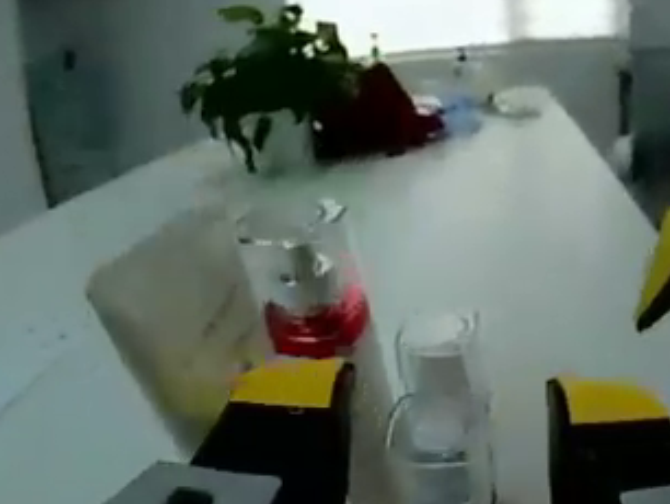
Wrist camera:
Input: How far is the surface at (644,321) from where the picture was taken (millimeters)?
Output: 147 mm
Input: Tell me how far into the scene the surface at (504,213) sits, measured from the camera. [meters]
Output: 0.551 m
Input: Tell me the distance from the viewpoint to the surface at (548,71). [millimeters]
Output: 2012 mm
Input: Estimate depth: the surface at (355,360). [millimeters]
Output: 169 mm
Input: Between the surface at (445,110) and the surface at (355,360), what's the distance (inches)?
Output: 38.5 in
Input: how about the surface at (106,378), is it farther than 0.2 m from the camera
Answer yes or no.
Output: yes
